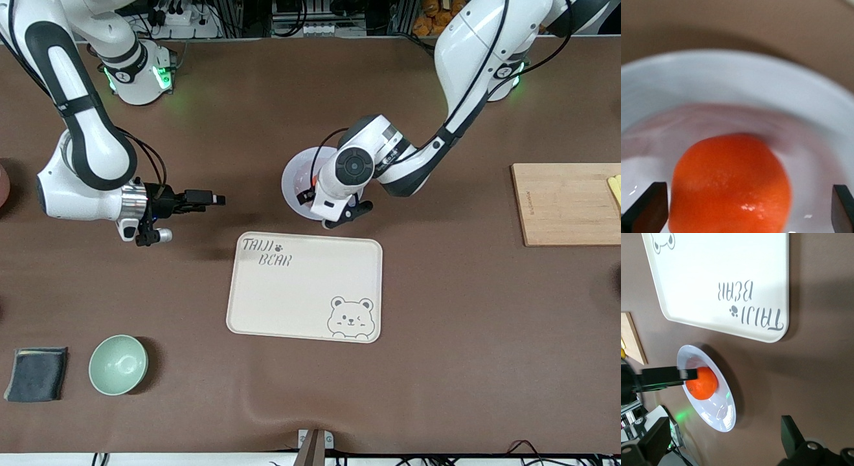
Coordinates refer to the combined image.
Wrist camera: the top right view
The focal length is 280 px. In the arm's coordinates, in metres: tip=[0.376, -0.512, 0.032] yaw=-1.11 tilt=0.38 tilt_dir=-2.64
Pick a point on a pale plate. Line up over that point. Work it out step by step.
Pale plate: pixel (751, 73)
Going straight down, the gripper lands at: (750, 199)
Error right in the image ≈ 0.003 m
Error up in the image ≈ 0.074 m
Image right, in the arm's axes = (cos(yaw), sin(yaw)) = (cos(-1.11), sin(-1.11)) = (0.445, -0.896)
Image up, in the arm's axes = (-sin(yaw), cos(yaw)) = (0.896, 0.445)
Move = error right × image right + error up × image up = 0.003 × (0.445, -0.896) + 0.074 × (0.896, 0.445) = (0.068, 0.030) m
New position = tip + move = (0.376, -0.512) + (0.068, 0.030) = (0.444, -0.482) m
Distance to move = √(0.068² + 0.030²) = 0.074 m
Lined up before moving (within 0.02 m)? 0.074 ≥ 0.02, so no
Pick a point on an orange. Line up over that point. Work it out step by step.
Orange: pixel (730, 196)
Going straight down, the gripper lands at: (750, 199)
Error right in the image ≈ -0.008 m
Error up in the image ≈ 0.022 m
Image right, in the arm's axes = (cos(yaw), sin(yaw)) = (cos(-1.11), sin(-1.11)) = (0.445, -0.896)
Image up, in the arm's axes = (-sin(yaw), cos(yaw)) = (0.896, 0.445)
Move = error right × image right + error up × image up = -0.008 × (0.445, -0.896) + 0.022 × (0.896, 0.445) = (0.016, 0.017) m
New position = tip + move = (0.376, -0.512) + (0.016, 0.017) = (0.392, -0.495) m
Distance to move = √(0.016² + 0.017²) = 0.023 m
Lined up before moving (within 0.02 m)? 0.023 ≥ 0.02, so no
